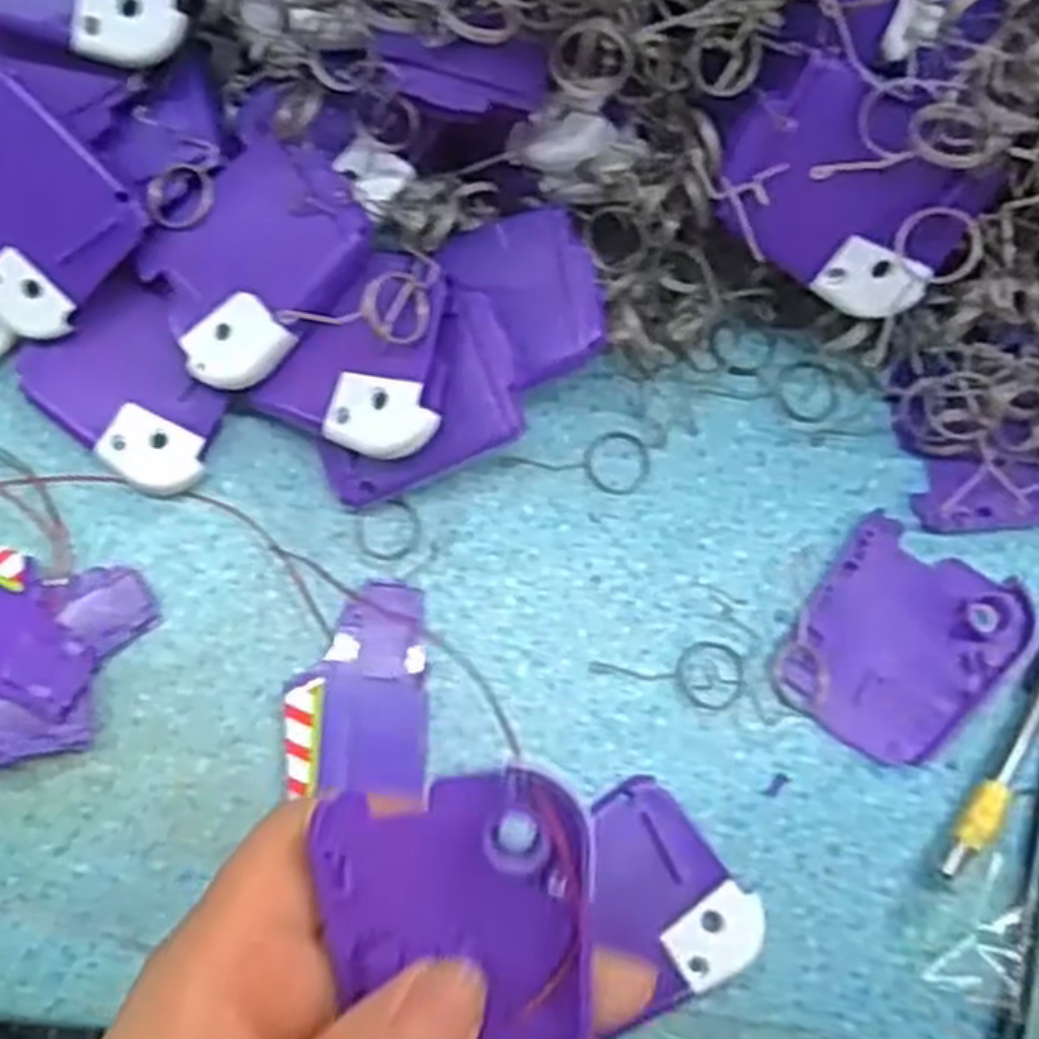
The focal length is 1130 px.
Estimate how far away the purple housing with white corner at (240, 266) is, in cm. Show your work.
Edges: (350, 186), (183, 361)
Physical size ≈ 6.5 cm
Size in pixels = √((350 − 183)² + (361 − 186)²) = 242 px
Distance = focal length × physical size / size in pixels = 1130 × 6.5 / 242 = 30.4 cm
